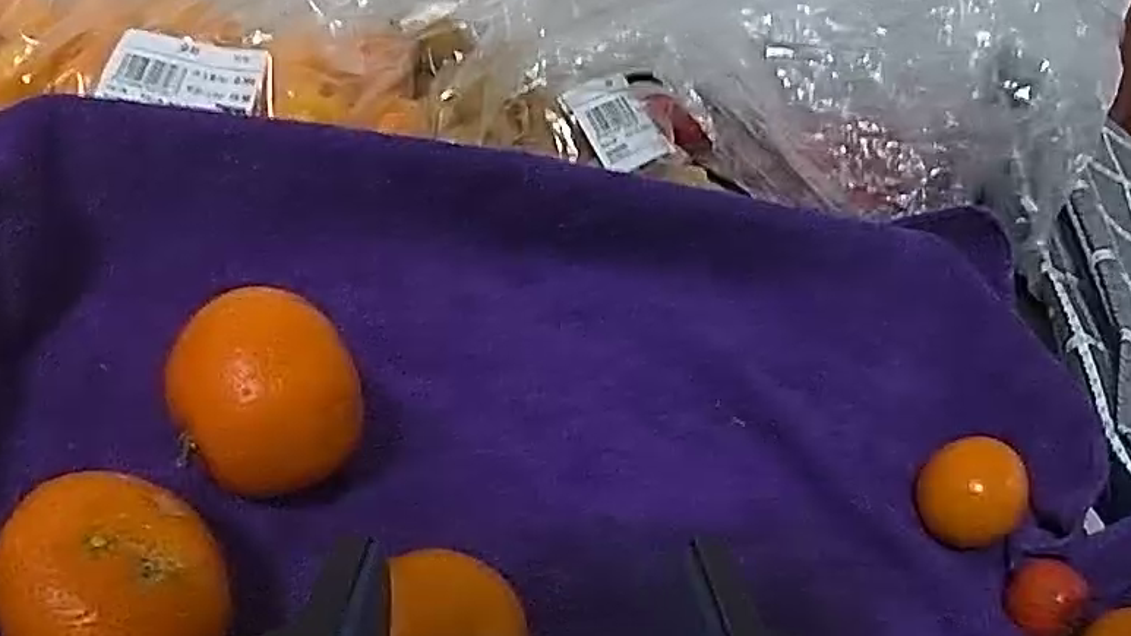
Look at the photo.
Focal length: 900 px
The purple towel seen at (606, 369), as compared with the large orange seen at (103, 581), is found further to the right in the image.
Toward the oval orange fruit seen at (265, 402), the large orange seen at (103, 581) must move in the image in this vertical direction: up.
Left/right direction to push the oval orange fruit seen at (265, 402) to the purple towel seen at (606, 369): right.
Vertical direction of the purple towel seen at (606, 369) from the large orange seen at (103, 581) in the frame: up
